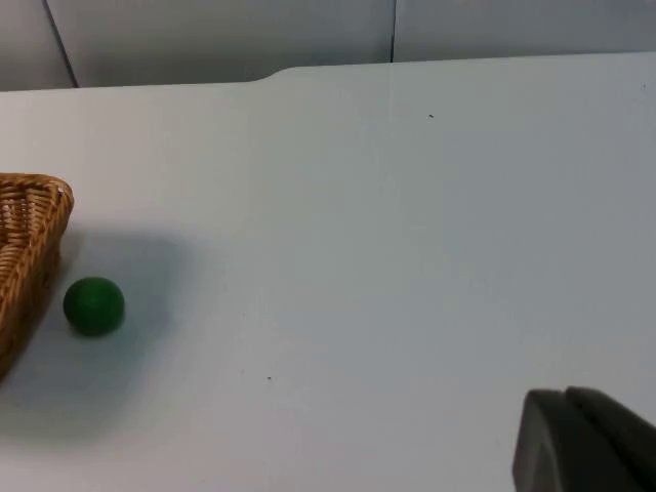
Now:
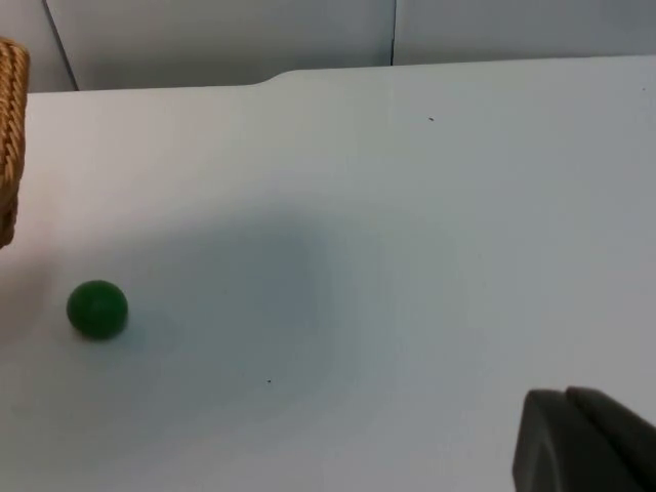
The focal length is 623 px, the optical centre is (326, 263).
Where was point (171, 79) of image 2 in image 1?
[171, 77]
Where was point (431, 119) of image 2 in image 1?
[430, 115]
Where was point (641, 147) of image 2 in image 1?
[640, 144]
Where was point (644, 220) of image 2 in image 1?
[643, 218]
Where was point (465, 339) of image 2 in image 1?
[463, 336]
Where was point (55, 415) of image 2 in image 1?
[52, 412]
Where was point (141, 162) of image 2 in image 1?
[140, 159]
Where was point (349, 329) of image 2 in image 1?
[346, 326]
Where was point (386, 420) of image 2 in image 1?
[383, 417]
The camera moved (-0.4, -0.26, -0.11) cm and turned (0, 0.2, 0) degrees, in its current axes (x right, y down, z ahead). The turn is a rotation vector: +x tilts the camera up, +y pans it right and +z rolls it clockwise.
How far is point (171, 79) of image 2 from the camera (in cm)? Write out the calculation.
Match in image 1: (171, 77)
Lens distortion: small
Corrected for the turn = (171, 77) rotated by (0, -0.2, 0) degrees = (169, 77)
Parallax in x = 169 - 171 = -2 px, too small to triangulate
Depth by eye: about 82.2 cm
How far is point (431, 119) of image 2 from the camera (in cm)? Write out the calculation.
Match in image 1: (430, 115)
Lens distortion: small
Corrected for the turn = (430, 115) rotated by (0, -0.2, 0) degrees = (428, 115)
Parallax in y = 115 - 119 = -4 px, too small to triangulate
Depth by eye: about 69.6 cm
